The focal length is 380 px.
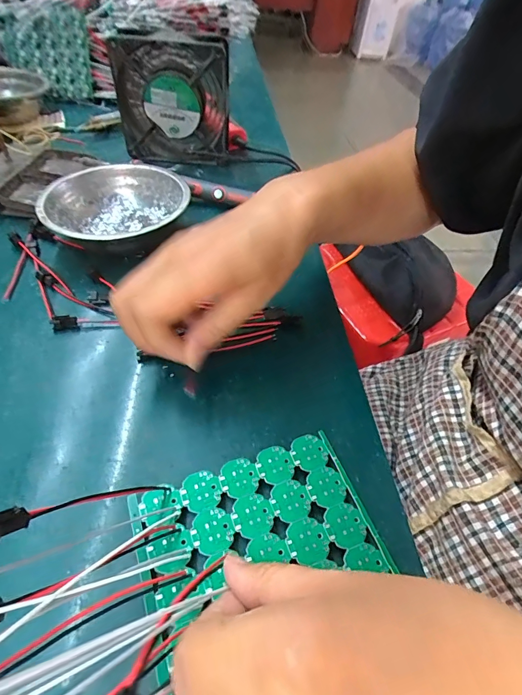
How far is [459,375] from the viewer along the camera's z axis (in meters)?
0.288

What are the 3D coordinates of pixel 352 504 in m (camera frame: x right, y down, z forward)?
(0.051, 0.087, 0.211)

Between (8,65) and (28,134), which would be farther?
(8,65)

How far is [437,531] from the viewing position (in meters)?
0.255

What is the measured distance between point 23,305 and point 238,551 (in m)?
0.248

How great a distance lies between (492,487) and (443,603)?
0.512ft

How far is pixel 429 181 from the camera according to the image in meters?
0.284

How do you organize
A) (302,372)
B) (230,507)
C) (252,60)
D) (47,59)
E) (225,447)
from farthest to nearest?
1. (252,60)
2. (47,59)
3. (302,372)
4. (225,447)
5. (230,507)

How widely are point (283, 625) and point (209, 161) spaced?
18.68 inches

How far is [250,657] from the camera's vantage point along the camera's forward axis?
0.329ft

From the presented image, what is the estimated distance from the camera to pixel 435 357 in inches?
13.77

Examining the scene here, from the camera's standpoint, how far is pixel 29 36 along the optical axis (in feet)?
1.744

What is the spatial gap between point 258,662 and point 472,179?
303 mm

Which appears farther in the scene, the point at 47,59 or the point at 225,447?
the point at 47,59

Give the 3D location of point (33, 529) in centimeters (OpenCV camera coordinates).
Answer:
(-11.6, 9.2, 19.3)

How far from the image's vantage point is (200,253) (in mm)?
214

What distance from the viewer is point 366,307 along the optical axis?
658 mm

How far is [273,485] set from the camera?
0.707 feet

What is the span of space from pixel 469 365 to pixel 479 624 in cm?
23.0

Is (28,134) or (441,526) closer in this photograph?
(441,526)

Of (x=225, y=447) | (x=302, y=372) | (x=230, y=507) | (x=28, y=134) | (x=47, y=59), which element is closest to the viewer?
(x=230, y=507)

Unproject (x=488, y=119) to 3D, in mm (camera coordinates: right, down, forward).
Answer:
(140, -141, 235)

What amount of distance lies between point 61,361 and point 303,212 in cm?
19.5
